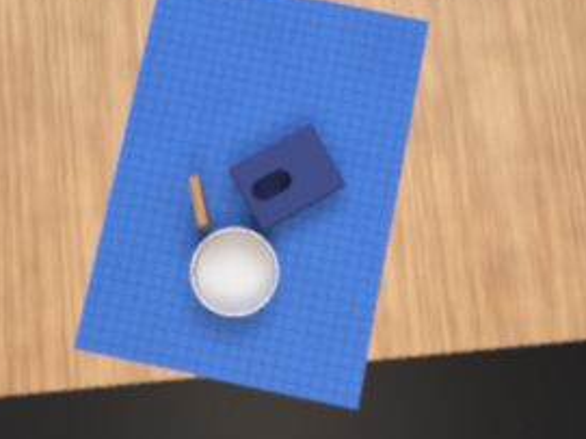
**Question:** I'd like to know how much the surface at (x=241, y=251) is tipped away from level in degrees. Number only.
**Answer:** 0

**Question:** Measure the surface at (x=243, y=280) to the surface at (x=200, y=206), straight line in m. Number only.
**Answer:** 0.092

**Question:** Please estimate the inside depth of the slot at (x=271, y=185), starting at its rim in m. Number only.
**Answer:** 0.027

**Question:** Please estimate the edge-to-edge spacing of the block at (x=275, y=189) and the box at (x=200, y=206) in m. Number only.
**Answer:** 0.026

